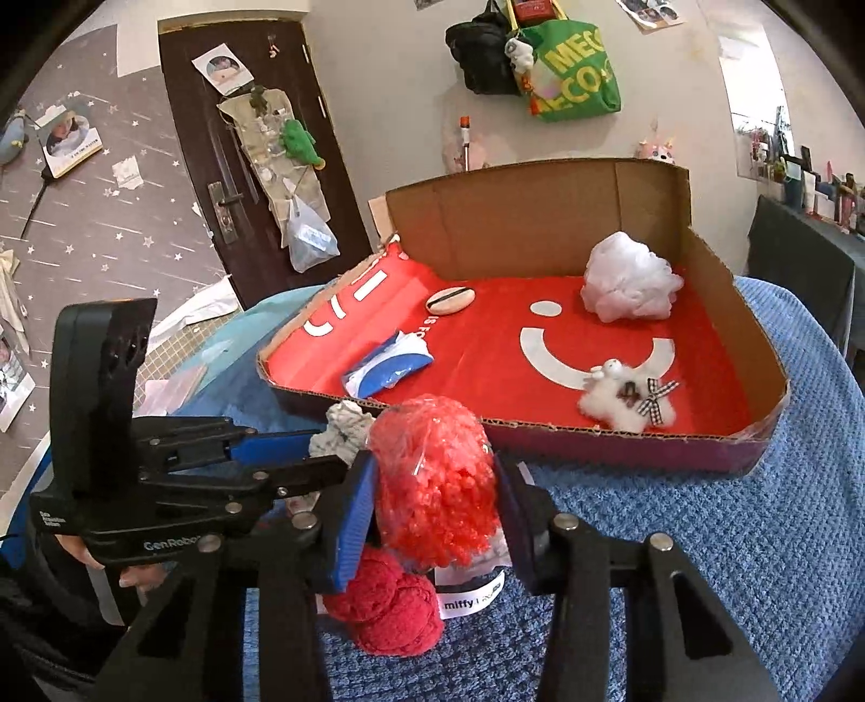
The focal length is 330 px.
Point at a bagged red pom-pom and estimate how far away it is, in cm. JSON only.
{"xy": [437, 515], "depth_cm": 9.5}
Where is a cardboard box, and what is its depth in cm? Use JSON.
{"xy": [520, 220], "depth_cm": 33.0}
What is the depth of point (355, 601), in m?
0.112
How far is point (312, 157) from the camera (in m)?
1.127
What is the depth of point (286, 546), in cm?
6.3
